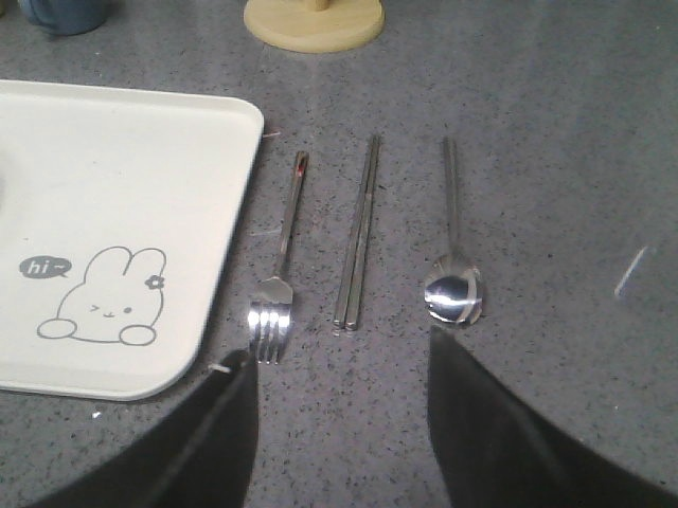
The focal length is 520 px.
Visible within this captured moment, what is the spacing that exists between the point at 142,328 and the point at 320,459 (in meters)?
0.13

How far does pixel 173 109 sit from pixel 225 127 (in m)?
0.05

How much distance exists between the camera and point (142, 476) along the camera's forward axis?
0.07 m

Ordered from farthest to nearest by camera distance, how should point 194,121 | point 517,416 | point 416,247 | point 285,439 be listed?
1. point 194,121
2. point 416,247
3. point 285,439
4. point 517,416

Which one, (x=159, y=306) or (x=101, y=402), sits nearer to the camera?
(x=101, y=402)

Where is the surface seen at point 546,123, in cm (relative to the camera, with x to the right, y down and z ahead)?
(17.9, -10.1, 44.6)

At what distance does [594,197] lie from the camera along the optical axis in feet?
1.27

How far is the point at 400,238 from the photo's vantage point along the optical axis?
0.35m

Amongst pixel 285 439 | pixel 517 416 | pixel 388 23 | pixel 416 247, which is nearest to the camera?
pixel 517 416

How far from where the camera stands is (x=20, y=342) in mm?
295

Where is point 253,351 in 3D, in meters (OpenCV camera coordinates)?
(-0.046, 0.062, 0.296)

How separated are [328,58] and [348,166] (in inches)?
6.30

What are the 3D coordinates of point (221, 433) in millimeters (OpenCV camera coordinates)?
(-18, 31, 85)

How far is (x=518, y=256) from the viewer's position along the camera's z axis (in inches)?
13.65

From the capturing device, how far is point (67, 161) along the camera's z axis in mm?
397

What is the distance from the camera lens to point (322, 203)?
1.234 feet

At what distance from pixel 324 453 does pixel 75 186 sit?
262 mm

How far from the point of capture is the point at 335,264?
339mm

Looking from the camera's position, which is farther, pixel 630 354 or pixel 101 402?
pixel 630 354

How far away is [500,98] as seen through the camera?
469mm

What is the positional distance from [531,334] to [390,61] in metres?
0.31

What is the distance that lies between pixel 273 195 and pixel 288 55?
0.649ft

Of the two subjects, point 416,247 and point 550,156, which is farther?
point 550,156
